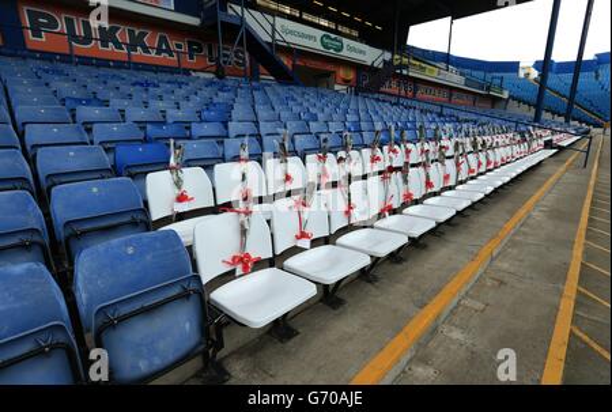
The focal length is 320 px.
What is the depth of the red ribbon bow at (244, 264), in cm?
208.2
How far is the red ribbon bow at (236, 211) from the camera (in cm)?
212.2
